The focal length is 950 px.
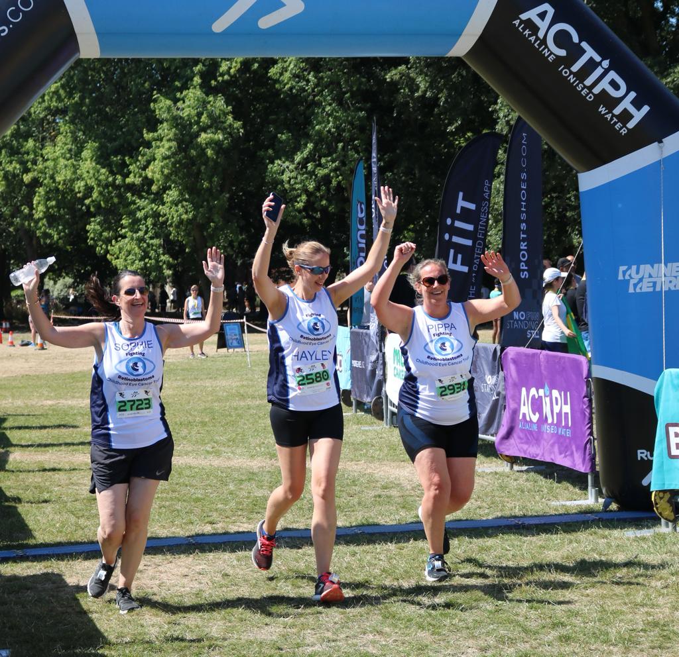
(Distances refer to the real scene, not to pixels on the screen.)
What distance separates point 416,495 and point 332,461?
3272 millimetres

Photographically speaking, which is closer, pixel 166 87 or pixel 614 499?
pixel 614 499

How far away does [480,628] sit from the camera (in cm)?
497

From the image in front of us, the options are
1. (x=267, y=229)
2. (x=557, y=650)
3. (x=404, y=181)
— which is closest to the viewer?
(x=557, y=650)

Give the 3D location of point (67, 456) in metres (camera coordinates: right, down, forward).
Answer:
(-3.18, 1.50, 11.08)

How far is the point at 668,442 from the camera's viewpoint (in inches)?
248

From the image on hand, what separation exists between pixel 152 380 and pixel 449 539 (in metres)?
2.75

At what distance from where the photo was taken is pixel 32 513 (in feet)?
26.3

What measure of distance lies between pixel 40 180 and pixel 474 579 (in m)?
41.5

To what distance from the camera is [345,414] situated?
571 inches

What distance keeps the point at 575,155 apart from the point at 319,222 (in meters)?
32.6

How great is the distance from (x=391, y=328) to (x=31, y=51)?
298cm

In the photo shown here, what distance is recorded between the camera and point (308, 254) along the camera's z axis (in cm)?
572

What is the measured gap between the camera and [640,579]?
5824mm

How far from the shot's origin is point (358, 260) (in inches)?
570

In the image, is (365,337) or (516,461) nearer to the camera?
(516,461)

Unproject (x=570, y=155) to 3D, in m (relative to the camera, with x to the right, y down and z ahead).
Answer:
(1.82, -1.36, 7.44)

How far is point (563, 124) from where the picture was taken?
7238mm

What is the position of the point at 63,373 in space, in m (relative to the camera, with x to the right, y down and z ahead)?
(-6.45, 1.05, 22.16)

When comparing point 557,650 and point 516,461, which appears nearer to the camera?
point 557,650

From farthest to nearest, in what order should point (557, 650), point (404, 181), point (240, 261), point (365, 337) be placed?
point (240, 261) → point (404, 181) → point (365, 337) → point (557, 650)

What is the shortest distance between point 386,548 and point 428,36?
3.69 metres

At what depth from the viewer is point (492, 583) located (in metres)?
5.80
